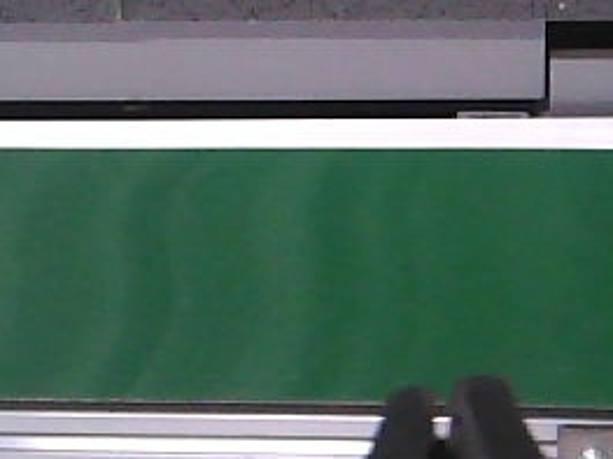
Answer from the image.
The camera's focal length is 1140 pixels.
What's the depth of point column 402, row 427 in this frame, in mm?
~103 mm.
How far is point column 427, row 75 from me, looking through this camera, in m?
~0.605 m.
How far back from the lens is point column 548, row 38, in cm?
~58.9 cm.
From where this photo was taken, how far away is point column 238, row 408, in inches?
~12.0 in.
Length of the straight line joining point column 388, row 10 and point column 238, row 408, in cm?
~31.7 cm.
